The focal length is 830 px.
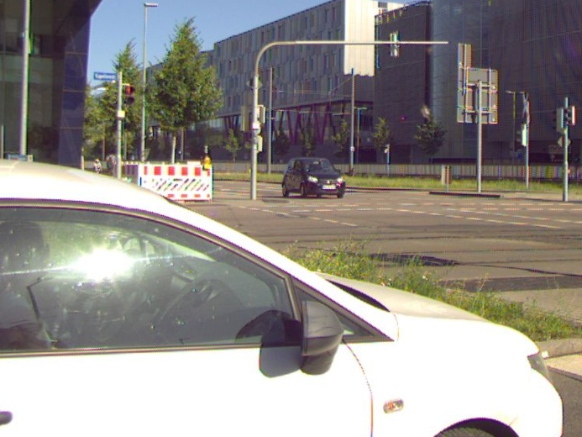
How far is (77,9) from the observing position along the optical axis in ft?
102

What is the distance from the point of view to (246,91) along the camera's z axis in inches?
1098

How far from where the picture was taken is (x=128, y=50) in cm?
4514

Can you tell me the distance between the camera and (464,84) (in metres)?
34.0

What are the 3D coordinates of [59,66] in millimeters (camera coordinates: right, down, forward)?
(-8780, -5600, 31555)

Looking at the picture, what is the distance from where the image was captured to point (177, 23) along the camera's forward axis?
36.4 m

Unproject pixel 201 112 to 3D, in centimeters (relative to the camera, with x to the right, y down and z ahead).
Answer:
(-384, -451, 3604)

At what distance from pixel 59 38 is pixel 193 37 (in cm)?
694

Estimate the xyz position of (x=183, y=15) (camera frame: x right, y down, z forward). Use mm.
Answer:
(-4723, -8698, 36393)

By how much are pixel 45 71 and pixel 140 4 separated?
25.1 feet

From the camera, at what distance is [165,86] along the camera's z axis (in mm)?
35656

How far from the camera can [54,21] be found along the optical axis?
32.3m

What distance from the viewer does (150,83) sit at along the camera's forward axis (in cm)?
3572

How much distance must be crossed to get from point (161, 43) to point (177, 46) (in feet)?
2.91

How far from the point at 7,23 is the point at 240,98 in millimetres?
11710

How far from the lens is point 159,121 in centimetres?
3613
